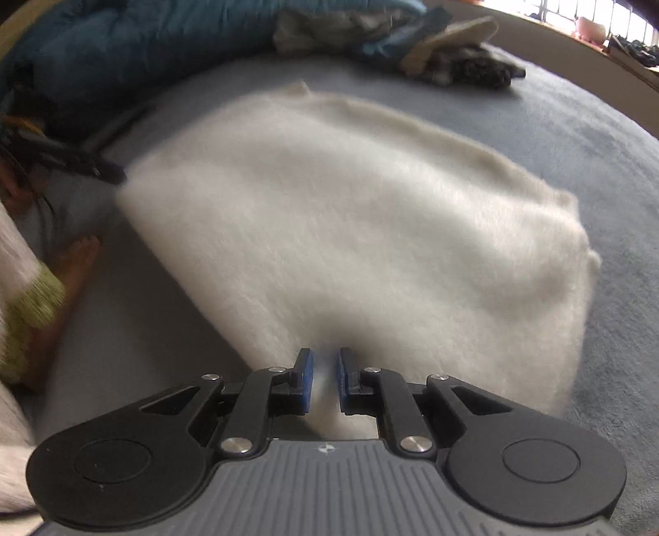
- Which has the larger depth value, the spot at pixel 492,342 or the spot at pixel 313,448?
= spot at pixel 492,342
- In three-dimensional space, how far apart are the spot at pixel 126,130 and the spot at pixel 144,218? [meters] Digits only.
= 0.413
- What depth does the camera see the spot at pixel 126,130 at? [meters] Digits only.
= 0.466
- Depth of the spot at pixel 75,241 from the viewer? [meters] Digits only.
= 0.302
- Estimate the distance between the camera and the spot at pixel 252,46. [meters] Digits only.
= 0.592
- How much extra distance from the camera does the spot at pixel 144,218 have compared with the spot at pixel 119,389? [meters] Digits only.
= 0.046
